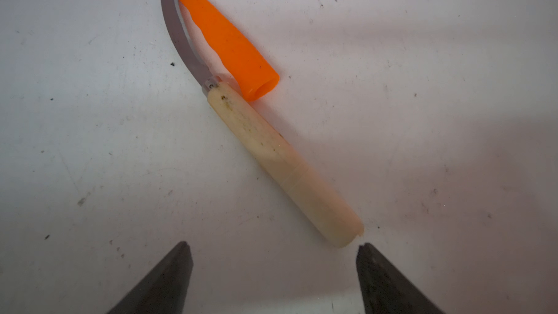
### How far forward is the small grey-bladed sickle at 197,67, measured from the fingertips along where the gripper points?
The small grey-bladed sickle at 197,67 is 10.3cm ahead.

### can u tell if the small grey-bladed sickle at 197,67 is left or right of gripper
Left, that's it.

